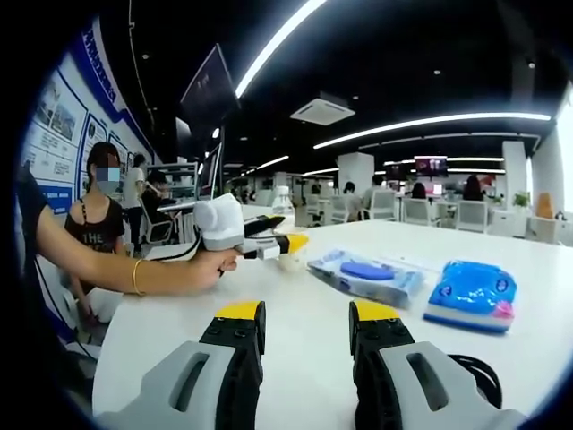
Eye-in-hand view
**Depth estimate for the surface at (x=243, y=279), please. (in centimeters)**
Roughly 35.8 cm.

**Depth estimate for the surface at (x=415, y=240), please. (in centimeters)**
Roughly 62.8 cm.

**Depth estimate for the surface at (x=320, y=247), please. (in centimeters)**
Roughly 60.0 cm.

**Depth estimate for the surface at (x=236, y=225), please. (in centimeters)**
Roughly 28.0 cm.

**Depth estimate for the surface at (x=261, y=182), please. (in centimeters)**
Roughly 521.8 cm.

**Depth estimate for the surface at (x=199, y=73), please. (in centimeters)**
Roughly 63.1 cm.

